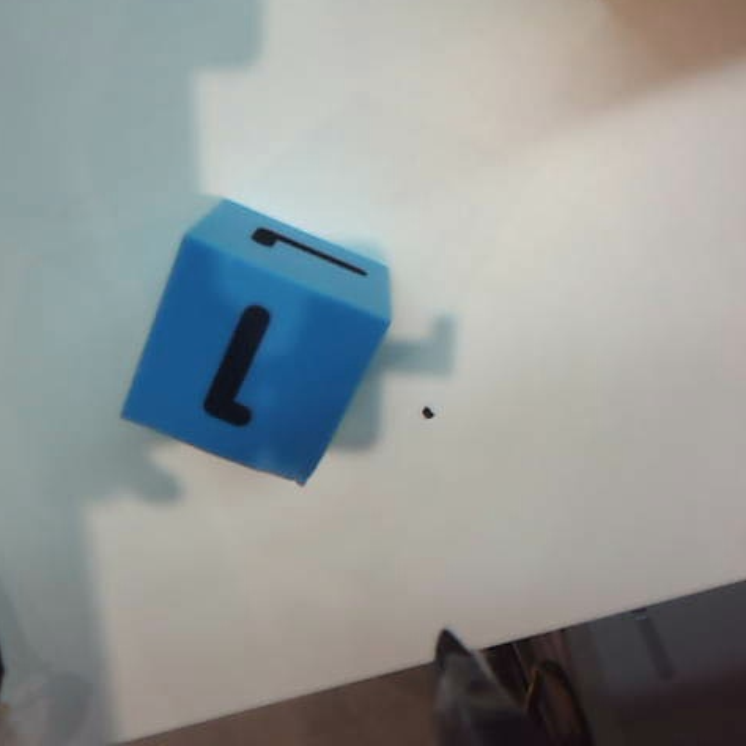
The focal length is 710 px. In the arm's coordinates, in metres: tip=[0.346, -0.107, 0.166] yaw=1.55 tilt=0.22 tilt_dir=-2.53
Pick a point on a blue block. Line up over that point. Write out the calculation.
Blue block: pixel (274, 317)
Spot straight below the gripper: (288, 430)
Gap right in the image: about -0.004 m
Gap up in the image: about 0.028 m
Image right, in the arm's axes = (cos(yaw), sin(yaw)) = (cos(1.55), sin(1.55)) = (0.021, 1.000)
Image up, in the arm's axes = (-sin(yaw), cos(yaw)) = (-1.000, 0.021)
Move = gap right * image right + gap up * image up = -0.004 * (0.021, 1.000) + 0.028 * (-1.000, 0.021) = (-0.028, -0.003) m
Goal = tip + move = (0.346, -0.107) + (-0.028, -0.003) = (0.318, -0.110) m
Distance to move = sqrt((-0.028)^2 + (-0.003)^2) = 0.028 m
Lined up before moving (within 0.02 m)? 0.028 >= 0.02, so no
